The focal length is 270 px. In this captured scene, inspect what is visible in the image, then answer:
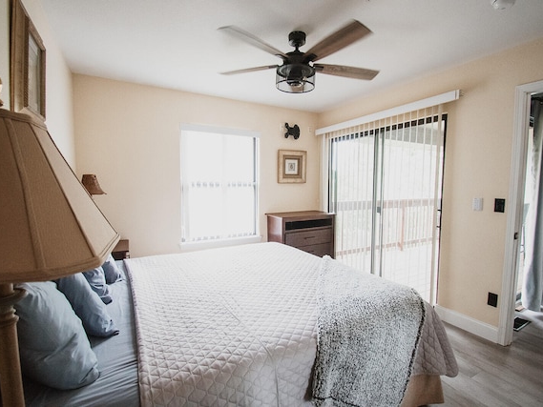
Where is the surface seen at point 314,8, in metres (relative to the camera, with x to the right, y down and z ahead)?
(0.28, -1.26, 1.71)

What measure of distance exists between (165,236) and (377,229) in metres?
2.64

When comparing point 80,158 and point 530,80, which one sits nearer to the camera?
point 530,80

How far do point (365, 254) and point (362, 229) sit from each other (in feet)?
1.13

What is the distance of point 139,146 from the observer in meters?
3.12

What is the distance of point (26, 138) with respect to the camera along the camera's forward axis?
19.6 inches

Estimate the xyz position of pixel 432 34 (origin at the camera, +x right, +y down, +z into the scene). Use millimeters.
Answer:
(1226, -1283, 1992)

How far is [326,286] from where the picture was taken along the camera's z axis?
1706 millimetres

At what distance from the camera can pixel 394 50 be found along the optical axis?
7.34 feet

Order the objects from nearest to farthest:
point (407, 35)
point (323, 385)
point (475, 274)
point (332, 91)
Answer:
point (323, 385) → point (407, 35) → point (475, 274) → point (332, 91)

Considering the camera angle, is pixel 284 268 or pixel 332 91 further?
pixel 332 91

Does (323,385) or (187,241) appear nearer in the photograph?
(323,385)

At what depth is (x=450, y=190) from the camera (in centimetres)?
262

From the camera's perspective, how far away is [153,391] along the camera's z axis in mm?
919

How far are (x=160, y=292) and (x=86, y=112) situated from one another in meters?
2.28

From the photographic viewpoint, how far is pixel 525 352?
214 cm

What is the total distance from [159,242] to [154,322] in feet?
6.86

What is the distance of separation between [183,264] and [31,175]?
1901 millimetres

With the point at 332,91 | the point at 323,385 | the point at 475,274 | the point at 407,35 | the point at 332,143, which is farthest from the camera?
the point at 332,143

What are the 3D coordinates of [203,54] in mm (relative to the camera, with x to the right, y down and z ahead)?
(-593, -1310, 2357)

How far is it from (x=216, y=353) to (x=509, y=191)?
2582 mm

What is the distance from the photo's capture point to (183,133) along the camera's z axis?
337 cm

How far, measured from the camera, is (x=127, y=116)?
3048 mm
